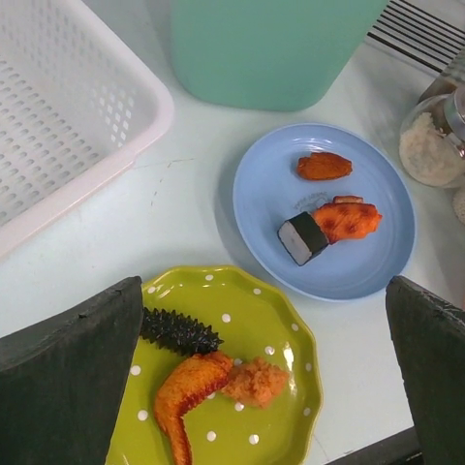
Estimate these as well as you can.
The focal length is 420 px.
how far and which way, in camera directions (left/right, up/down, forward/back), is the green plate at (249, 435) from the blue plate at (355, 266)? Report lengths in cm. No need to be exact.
left by 10, down by 13, back by 9
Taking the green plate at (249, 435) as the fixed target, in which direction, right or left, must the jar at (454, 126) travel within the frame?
left
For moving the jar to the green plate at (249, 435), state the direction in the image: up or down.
down
